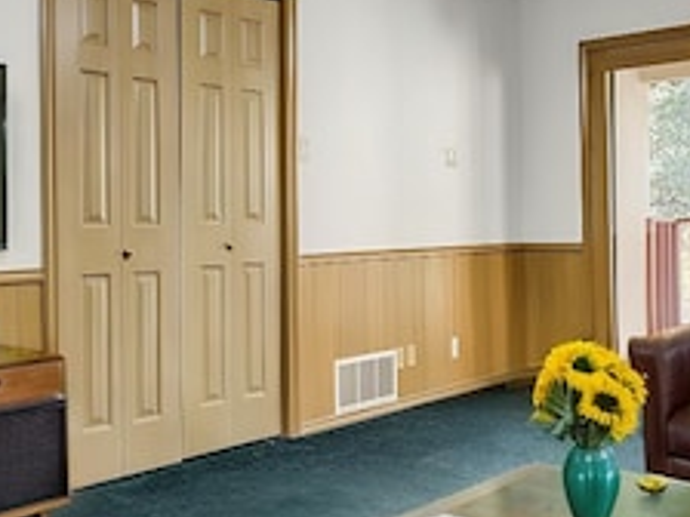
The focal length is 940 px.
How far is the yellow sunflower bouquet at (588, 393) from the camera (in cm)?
220.1
